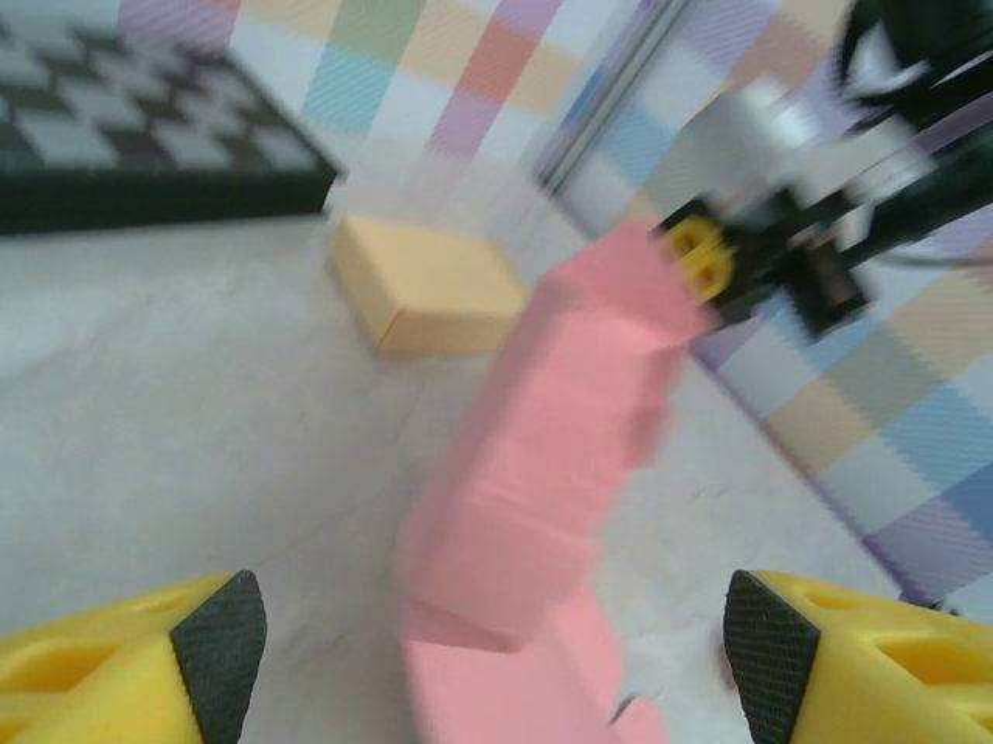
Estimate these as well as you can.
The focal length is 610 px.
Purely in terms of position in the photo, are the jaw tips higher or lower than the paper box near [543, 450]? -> Lower.
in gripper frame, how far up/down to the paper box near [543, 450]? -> 2.4 cm down.
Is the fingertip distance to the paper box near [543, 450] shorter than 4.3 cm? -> No.
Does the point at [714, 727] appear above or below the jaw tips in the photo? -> Below.
